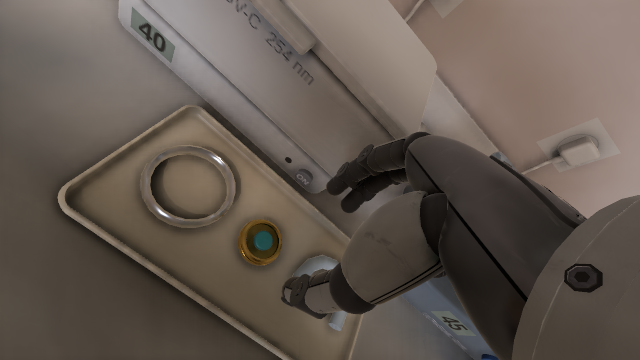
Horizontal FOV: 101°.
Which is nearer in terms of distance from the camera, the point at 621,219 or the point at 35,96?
the point at 621,219

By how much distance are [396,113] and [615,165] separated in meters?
0.489

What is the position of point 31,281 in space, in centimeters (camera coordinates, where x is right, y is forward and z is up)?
(-15.6, 14.4, -5.5)

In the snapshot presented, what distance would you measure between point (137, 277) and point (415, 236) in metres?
0.180

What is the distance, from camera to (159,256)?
18.0 centimetres

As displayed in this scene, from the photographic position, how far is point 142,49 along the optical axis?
0.231 m

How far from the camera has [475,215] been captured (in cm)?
6.1

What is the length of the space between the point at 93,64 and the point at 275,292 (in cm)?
22.6

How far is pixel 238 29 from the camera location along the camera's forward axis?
18.4 cm

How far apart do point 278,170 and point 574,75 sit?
0.437 metres

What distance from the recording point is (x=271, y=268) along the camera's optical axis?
0.222m

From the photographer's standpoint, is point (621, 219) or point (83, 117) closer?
point (621, 219)

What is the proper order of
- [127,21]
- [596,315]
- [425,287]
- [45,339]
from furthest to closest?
[425,287], [127,21], [45,339], [596,315]

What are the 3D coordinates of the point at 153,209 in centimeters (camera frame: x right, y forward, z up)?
(-11.1, 17.8, -2.0)

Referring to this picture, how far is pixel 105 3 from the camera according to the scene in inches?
8.92

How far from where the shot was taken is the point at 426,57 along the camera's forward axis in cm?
26.6

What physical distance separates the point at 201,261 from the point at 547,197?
0.199 meters

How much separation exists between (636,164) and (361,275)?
1.934 ft

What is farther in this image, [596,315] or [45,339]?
[45,339]

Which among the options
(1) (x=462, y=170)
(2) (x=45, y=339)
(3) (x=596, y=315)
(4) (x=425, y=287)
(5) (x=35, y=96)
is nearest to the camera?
(3) (x=596, y=315)

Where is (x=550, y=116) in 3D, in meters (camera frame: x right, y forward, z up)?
(0.363, 0.420, 0.100)

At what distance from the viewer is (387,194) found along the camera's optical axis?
1.174ft

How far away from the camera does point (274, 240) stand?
0.227 metres
